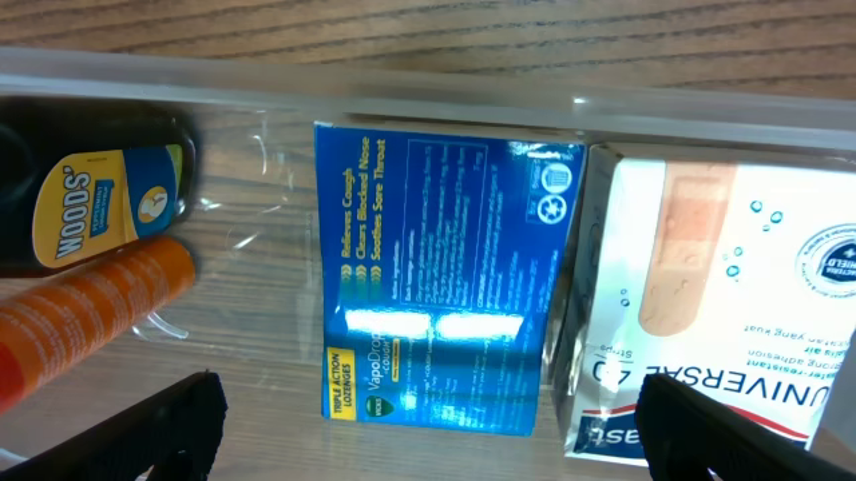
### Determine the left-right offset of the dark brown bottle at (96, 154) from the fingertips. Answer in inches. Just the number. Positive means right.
-3.9

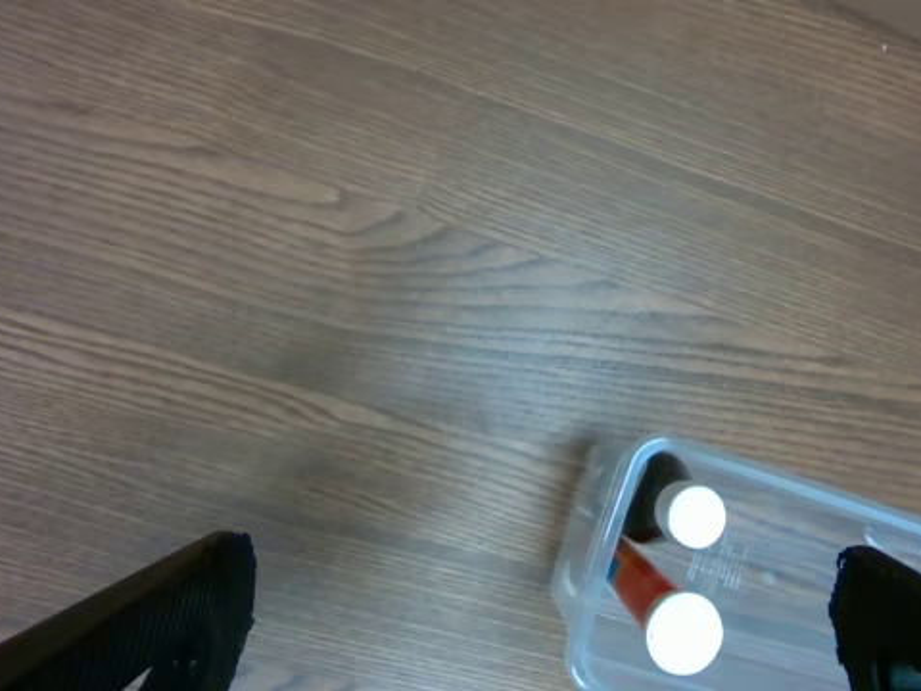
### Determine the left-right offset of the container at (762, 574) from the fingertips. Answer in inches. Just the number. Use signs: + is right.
6.0

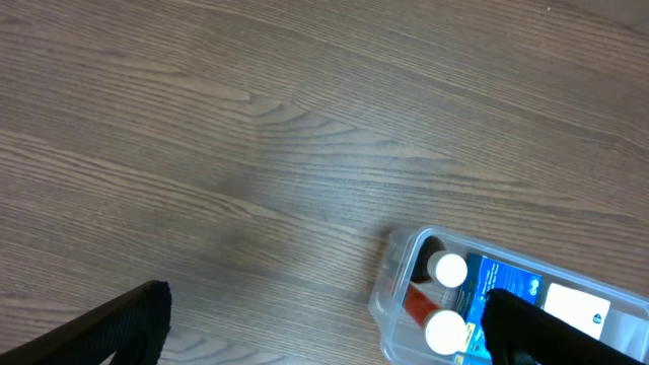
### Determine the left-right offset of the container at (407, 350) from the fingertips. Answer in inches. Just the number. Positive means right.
3.5

